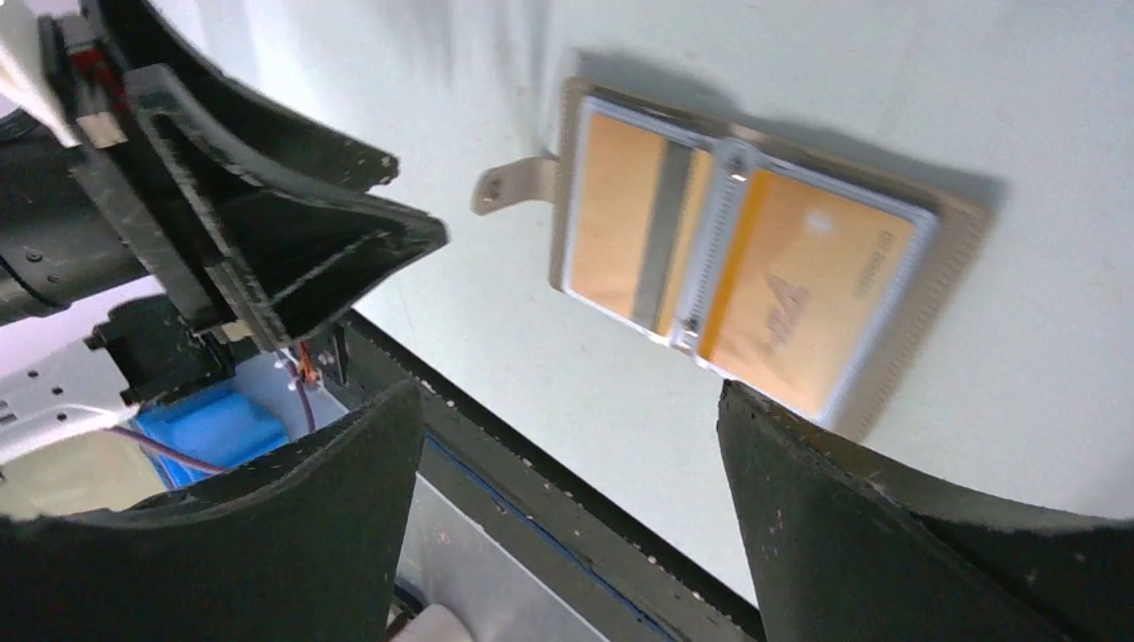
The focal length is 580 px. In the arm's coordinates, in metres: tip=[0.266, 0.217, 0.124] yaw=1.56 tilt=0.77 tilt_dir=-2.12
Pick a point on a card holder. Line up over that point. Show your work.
Card holder: pixel (777, 257)
Spot straight below the gripper: (737, 269)
Offset right in the picture ~ 0.014 m
Offset up in the picture ~ 0.008 m
Picture right, in the arm's axes = (cos(yaw), sin(yaw)) = (cos(1.56), sin(1.56)) = (0.011, 1.000)
Picture up, in the arm's axes = (-sin(yaw), cos(yaw)) = (-1.000, 0.011)
Move = offset right * picture right + offset up * picture up = 0.014 * (0.011, 1.000) + 0.008 * (-1.000, 0.011) = (-0.008, 0.014) m
New position = tip + move = (0.266, 0.217) + (-0.008, 0.014) = (0.258, 0.231) m
Length of the move = sqrt((-0.008)**2 + 0.014**2) = 0.016 m
Lined up to begin with (within 0.02 m)? 0.016 < 0.02, so yes
